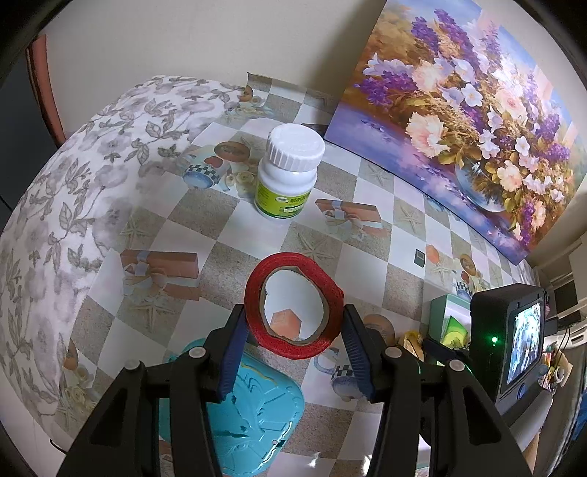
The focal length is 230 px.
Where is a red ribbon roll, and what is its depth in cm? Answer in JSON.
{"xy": [308, 267], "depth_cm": 11.7}
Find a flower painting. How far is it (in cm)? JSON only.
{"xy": [445, 101], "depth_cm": 23.0}
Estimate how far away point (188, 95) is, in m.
0.332
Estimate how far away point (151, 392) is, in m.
0.059
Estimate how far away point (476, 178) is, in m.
0.292
